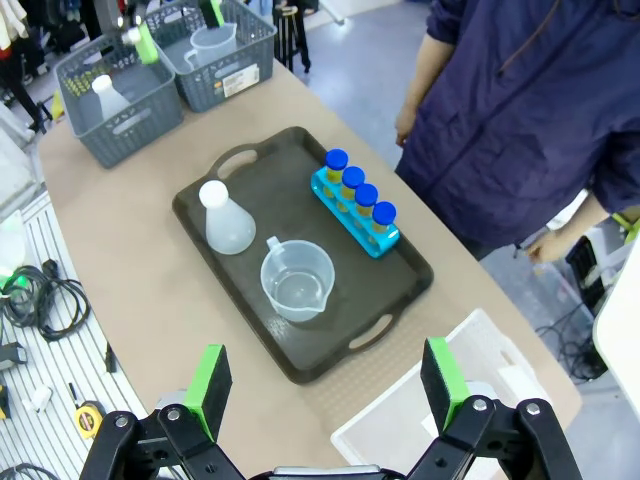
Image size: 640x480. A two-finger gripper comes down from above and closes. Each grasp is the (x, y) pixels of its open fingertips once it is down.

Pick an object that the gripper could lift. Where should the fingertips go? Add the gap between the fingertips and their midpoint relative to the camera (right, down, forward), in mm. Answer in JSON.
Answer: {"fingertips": [[198, 216], [241, 198]], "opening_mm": 67, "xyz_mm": [-142, -56, 498]}

